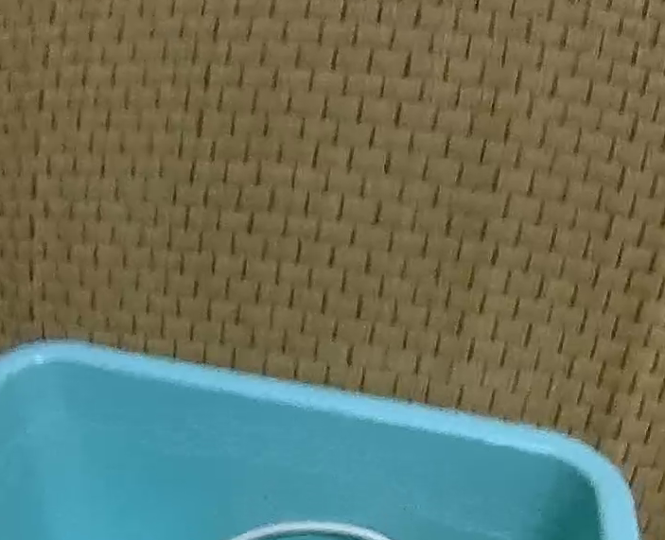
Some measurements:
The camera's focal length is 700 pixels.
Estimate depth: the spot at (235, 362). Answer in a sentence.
The depth is 15 in.

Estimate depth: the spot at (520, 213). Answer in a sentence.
The depth is 13 in.

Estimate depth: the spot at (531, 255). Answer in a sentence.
The depth is 13 in.

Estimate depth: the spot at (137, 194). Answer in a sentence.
The depth is 14 in.

